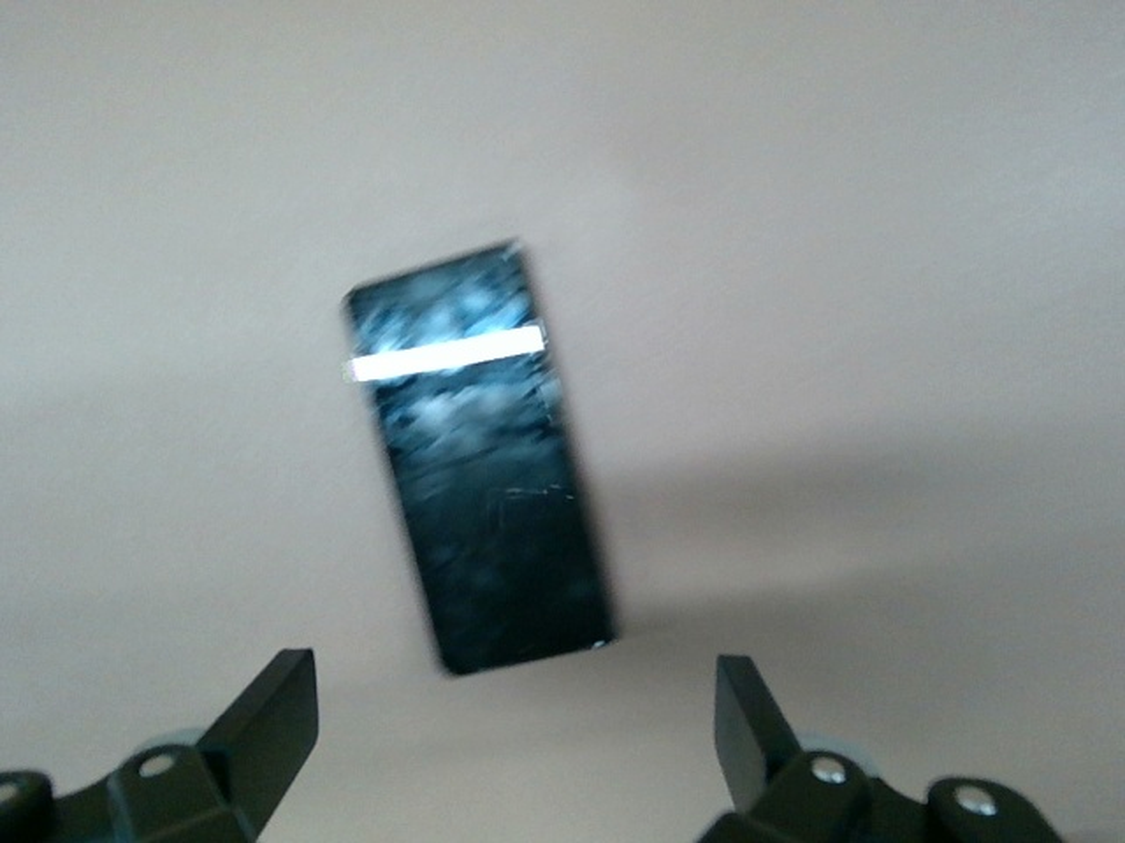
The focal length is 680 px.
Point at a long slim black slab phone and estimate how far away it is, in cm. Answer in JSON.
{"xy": [450, 360], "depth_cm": 26.7}
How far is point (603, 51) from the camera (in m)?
0.26
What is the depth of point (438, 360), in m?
0.27
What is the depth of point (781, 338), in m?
0.26
